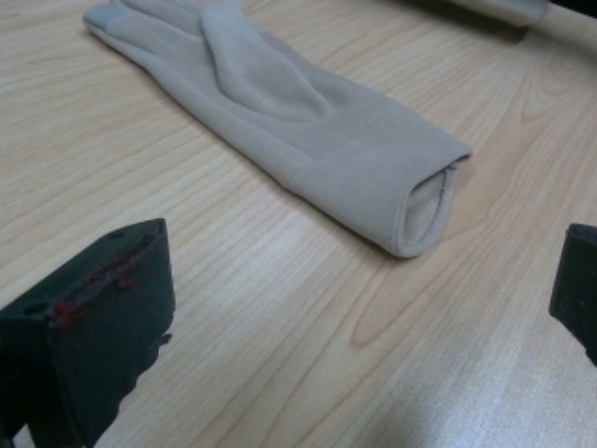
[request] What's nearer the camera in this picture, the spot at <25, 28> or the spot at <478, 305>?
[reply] spot at <478, 305>
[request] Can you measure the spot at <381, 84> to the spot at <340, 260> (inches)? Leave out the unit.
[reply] 5.5
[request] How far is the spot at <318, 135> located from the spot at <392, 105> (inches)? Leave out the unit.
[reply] 2.0
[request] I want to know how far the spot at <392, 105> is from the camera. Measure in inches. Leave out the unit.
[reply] 8.8
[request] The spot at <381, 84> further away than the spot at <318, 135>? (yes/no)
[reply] Yes
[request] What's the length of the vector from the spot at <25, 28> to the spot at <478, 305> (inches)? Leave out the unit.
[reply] 11.5
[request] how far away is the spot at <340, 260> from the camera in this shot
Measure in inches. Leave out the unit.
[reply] 6.2
